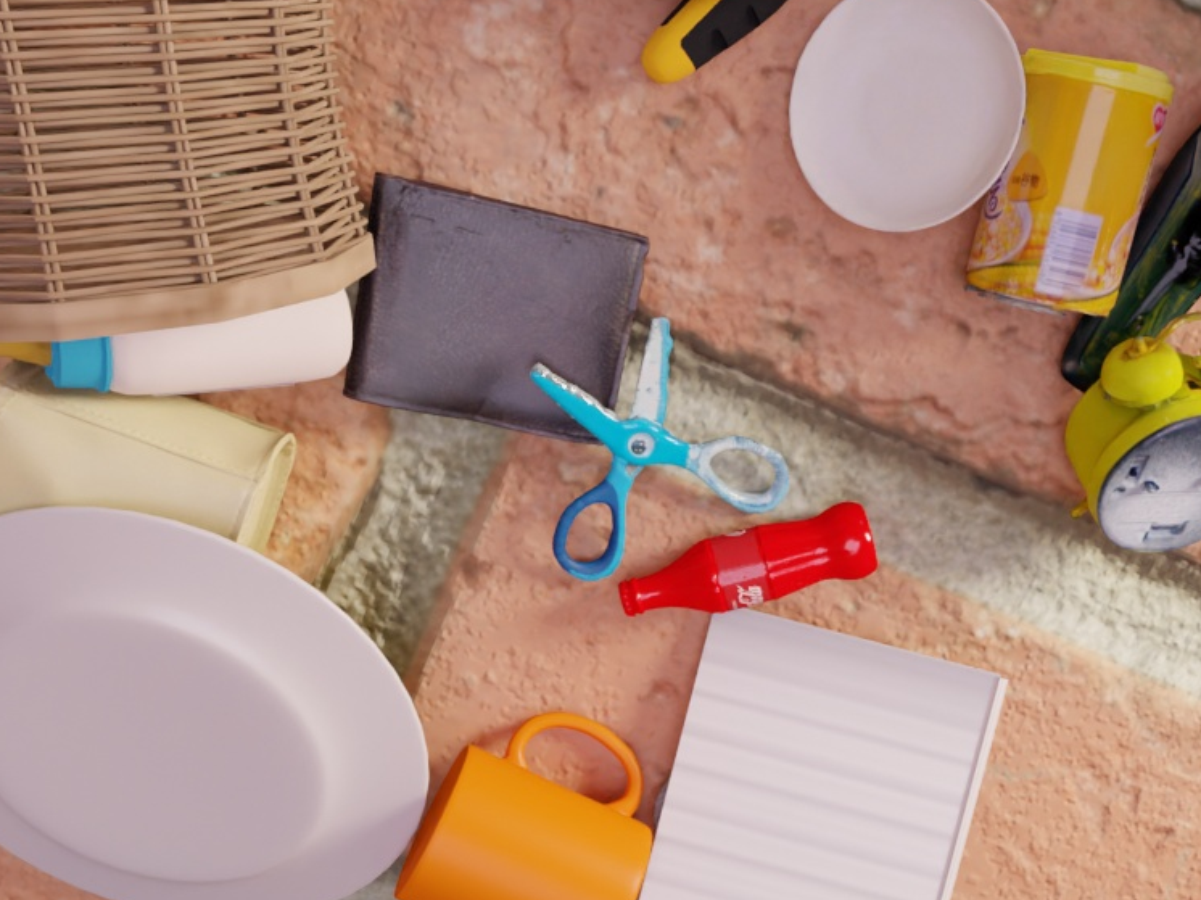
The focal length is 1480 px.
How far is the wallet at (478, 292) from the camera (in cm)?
64.9
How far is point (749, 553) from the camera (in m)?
0.667
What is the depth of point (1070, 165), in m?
0.601
